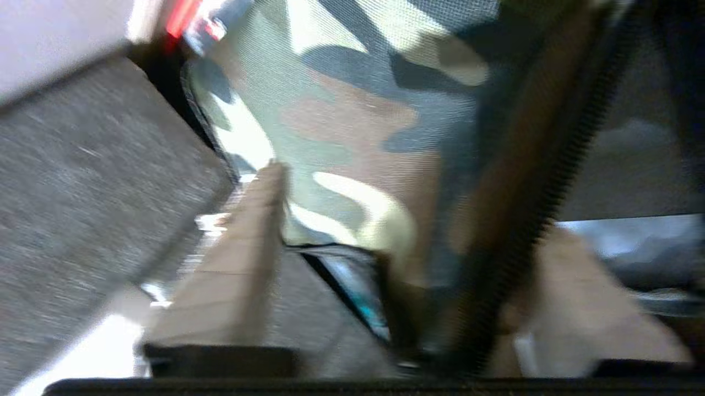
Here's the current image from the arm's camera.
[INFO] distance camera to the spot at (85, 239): 47cm
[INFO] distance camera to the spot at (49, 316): 44cm
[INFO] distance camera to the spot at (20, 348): 42cm
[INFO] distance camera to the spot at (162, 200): 53cm
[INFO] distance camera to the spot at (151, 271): 53cm
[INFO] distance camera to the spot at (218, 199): 59cm
